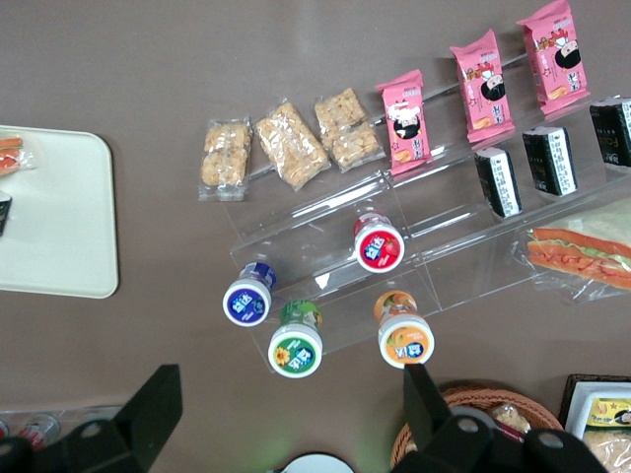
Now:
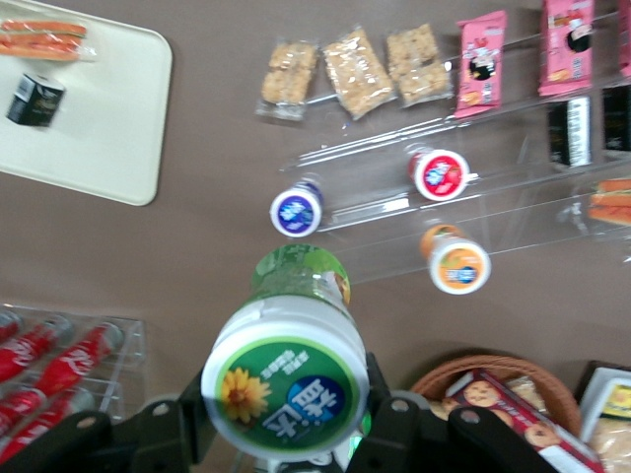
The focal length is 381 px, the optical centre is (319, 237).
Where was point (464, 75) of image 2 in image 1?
[392, 136]
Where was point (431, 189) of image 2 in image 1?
[372, 263]
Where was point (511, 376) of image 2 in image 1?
[494, 405]
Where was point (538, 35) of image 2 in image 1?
[457, 85]
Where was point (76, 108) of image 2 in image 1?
[25, 215]
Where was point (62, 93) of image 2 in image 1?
[9, 202]
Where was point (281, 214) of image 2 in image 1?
[233, 307]
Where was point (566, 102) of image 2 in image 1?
[488, 159]
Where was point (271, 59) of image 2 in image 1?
[206, 144]
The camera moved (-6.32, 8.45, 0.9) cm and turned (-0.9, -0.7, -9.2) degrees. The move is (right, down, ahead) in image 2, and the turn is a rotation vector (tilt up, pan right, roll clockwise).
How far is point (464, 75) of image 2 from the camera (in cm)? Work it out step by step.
Match in image 1: (392, 136)
Lens distortion: small
Without the rotation = (392, 136) rotated by (0.9, 0.7, 9.2) degrees = (413, 143)
Disparity in y = 143 - 75 = 68 px
Pixels from centre = 143 - 237 = -94 px
Depth = (focal length * move down - pixels from centre * move ahead) / disparity = (381 * 8.45 - (-94) * 0.9) / 68 = (3219.45 - (-84.6)) / 68 = 3304.05 / 68 = 48.6 cm
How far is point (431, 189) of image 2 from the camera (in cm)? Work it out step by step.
Match in image 1: (372, 263)
Lens distortion: small
Without the rotation = (372, 263) rotated by (0.9, 0.7, 9.2) degrees = (372, 266)
Disparity in y = 266 - 189 = 77 px
Pixels from centre = 266 - 237 = 29 px
Depth = (focal length * move down - pixels from centre * move ahead) / disparity = (381 * 8.45 - 29 * 0.9) / 77 = (3219.45 - 26.1) / 77 = 3193.35 / 77 = 41.5 cm
